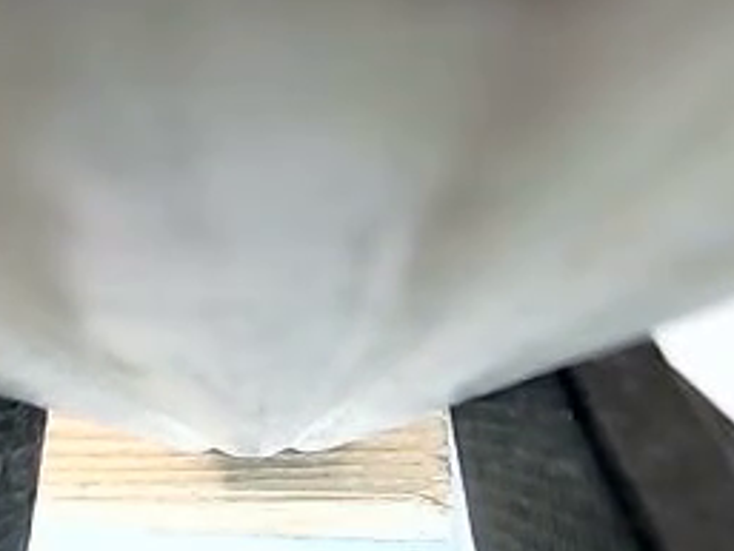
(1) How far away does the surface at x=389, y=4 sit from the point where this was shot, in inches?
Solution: 2.0 in
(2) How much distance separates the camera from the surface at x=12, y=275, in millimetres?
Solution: 65 mm
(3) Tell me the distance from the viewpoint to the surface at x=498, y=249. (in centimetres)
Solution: 6.7 cm
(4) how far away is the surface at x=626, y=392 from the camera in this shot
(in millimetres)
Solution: 73 mm
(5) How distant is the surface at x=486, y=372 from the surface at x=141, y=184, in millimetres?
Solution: 36 mm
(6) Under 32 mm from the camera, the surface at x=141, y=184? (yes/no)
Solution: no
